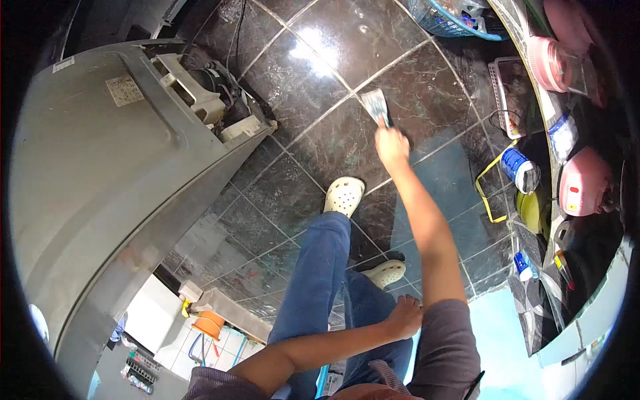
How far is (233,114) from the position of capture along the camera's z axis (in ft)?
1.89

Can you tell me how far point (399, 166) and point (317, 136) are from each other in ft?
1.02

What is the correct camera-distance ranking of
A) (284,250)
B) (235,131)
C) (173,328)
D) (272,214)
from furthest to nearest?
(173,328)
(284,250)
(272,214)
(235,131)

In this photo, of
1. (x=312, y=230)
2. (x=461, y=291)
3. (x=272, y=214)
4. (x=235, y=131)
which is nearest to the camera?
(x=461, y=291)

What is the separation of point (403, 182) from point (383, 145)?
10.8cm

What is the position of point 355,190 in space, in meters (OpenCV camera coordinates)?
(0.102, -0.016, 0.668)

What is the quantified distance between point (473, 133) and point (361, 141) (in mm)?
389

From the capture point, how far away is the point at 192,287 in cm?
154.8

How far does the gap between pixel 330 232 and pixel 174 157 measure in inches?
19.62

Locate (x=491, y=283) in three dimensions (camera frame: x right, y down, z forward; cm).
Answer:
(105.3, 55.8, 88.2)

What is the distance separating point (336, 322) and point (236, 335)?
4.697ft

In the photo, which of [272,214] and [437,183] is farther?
[272,214]

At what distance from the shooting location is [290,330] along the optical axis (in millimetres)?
358

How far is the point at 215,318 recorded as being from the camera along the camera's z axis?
151.3 cm

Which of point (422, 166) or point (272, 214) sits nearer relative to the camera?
point (422, 166)

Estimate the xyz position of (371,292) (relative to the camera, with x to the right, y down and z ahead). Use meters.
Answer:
(0.177, 0.370, 0.708)

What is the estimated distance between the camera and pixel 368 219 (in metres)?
0.79

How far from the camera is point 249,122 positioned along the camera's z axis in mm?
531

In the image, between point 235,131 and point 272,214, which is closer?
point 235,131

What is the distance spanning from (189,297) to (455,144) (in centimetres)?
236.6

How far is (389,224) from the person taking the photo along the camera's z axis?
2.568ft

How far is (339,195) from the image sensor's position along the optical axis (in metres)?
0.69

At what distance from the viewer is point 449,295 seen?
0.25m
